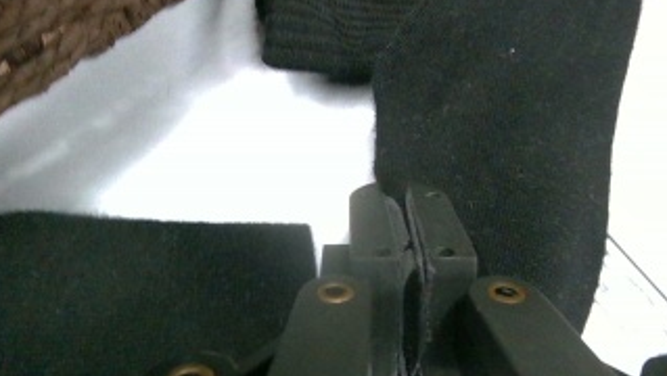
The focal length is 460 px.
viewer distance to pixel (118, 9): 10 centimetres.
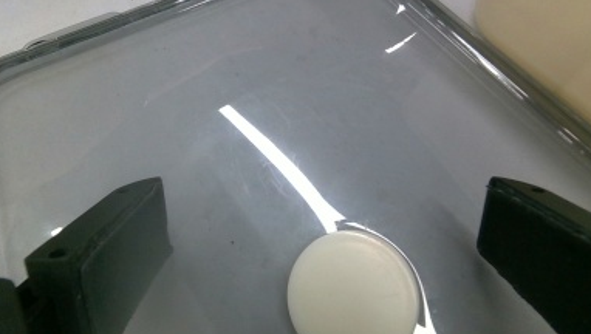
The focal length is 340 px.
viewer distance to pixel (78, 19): 16 centimetres.
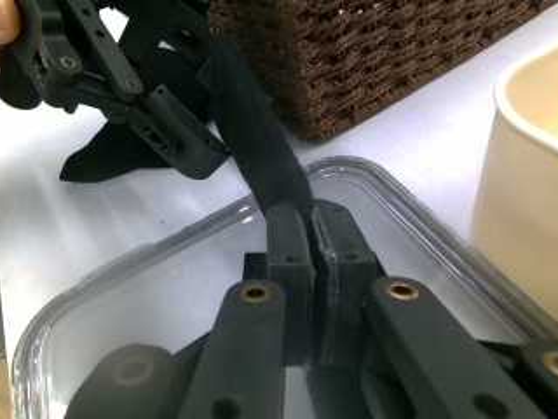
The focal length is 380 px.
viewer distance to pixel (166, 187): 23 centimetres.
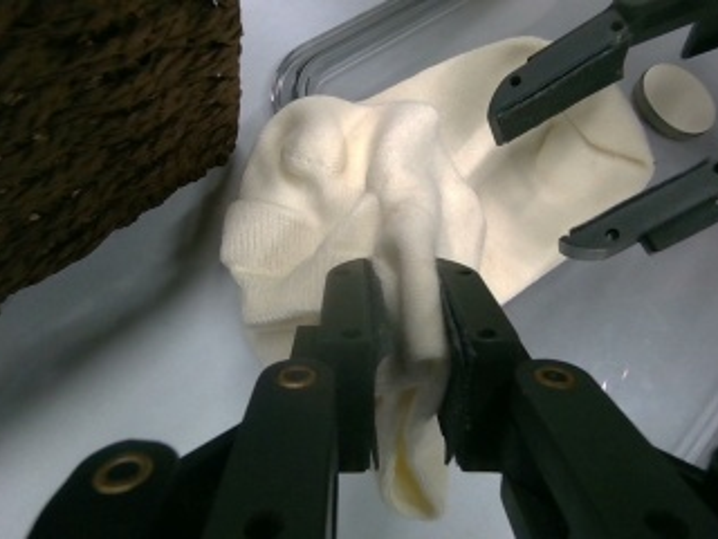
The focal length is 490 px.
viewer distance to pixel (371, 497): 14 centimetres.
